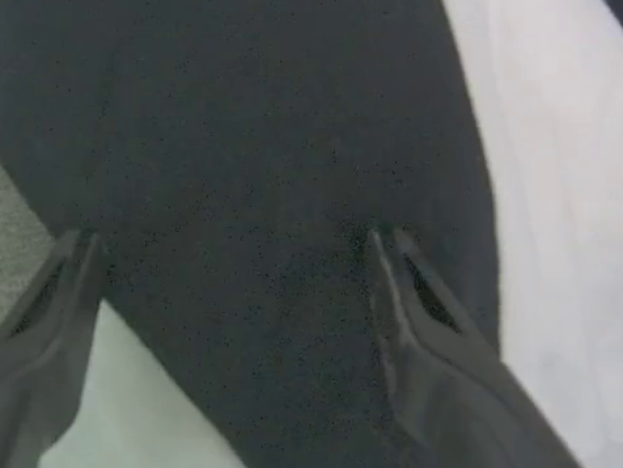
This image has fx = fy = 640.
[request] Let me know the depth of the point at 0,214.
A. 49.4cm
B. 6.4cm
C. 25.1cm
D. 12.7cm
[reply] D
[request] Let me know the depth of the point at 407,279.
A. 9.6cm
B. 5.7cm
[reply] A
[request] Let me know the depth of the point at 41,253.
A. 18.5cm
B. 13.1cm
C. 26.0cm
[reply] B
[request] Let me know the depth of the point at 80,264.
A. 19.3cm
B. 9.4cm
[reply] B
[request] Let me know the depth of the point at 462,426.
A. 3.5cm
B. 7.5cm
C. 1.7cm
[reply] B
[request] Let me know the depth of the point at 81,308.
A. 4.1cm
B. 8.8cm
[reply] B
